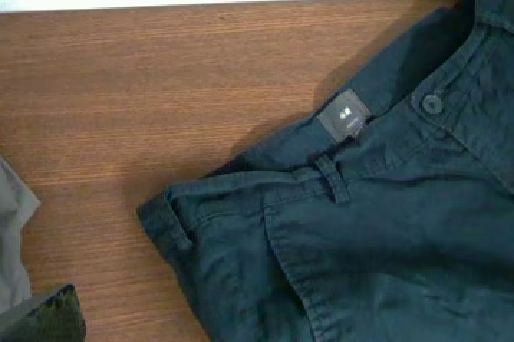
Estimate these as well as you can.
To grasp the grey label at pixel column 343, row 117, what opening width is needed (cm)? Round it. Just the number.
4
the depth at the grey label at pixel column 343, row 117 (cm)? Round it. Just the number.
40
